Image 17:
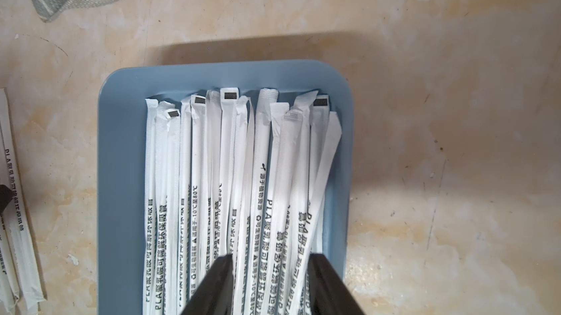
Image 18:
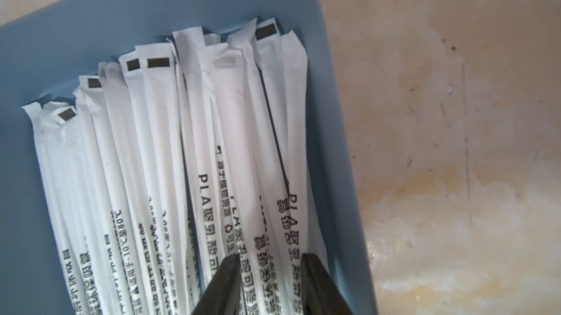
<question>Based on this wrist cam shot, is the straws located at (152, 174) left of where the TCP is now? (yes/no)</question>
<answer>Yes</answer>
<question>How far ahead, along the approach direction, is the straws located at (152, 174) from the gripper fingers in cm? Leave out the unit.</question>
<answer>4.0</answer>
